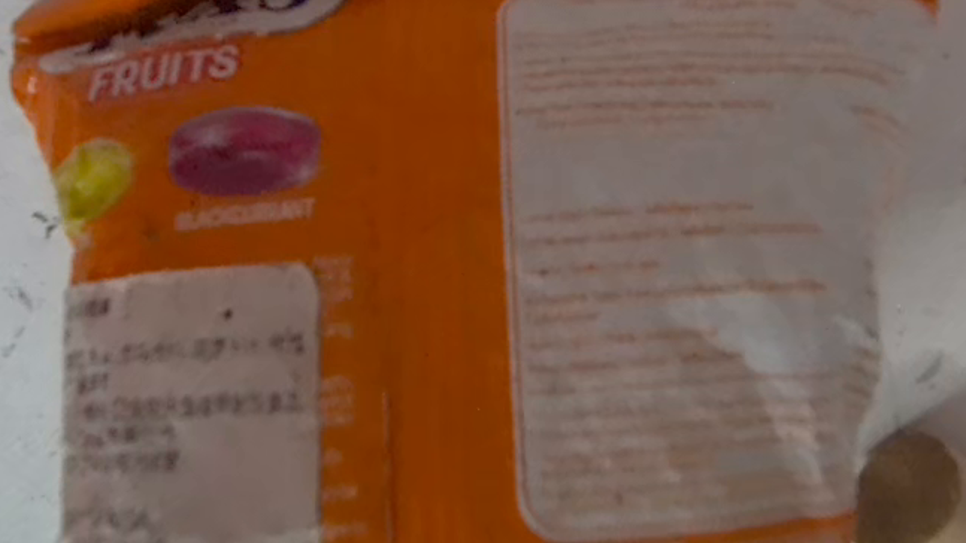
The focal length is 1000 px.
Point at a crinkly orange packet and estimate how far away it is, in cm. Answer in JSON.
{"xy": [477, 160], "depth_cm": 11.3}
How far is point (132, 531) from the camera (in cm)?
10.5
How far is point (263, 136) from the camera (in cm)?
11.6
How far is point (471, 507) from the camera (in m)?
0.10
